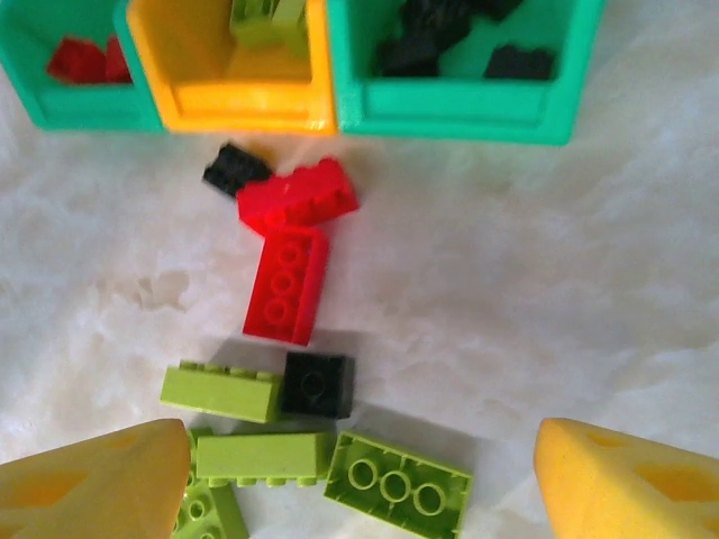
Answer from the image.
Which image half, left or right, should the arm drop a lid in so it shares a side with the adjoining orange-yellow bin at pixel column 210, row 83?
=> left
Would pulling the adjoining orange-yellow bin at pixel column 210, row 83 to the right bring it closer to the centre of the photo?
=> yes
